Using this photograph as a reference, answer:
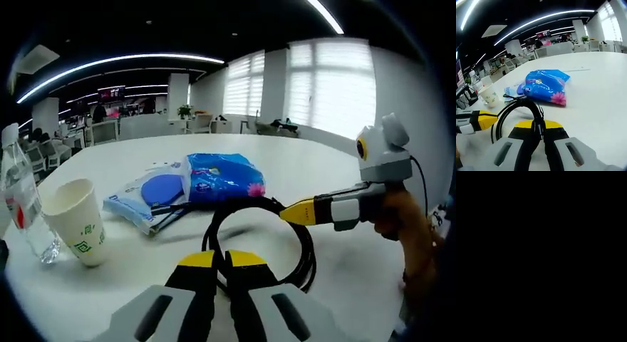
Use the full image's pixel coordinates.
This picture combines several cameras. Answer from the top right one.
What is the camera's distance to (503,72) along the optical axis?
4574 millimetres

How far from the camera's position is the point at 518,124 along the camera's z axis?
3.32 inches

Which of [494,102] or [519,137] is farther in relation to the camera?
[494,102]

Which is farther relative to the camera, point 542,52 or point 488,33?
point 488,33

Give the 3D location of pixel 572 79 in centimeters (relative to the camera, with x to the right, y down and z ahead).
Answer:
(12.2, -2.3, 27.8)

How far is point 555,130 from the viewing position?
0.075m

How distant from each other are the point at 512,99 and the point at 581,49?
301.3cm

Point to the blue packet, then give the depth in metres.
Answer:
[547,85], 0.194 metres

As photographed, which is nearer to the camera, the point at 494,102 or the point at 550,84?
the point at 550,84

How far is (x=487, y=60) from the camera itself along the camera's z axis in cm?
458.1

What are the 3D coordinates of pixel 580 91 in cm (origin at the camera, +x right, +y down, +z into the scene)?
(11.9, 1.7, 20.6)

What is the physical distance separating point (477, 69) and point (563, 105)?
6.614 meters

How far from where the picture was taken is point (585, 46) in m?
2.197

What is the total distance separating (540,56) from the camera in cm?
216.0

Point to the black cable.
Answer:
(509,110)

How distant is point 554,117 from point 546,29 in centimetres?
604.2

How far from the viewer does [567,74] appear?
1.084 ft

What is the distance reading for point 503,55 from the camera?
5.032 m

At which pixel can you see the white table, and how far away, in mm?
(601, 92), 168 mm

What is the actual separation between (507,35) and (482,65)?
302.6cm
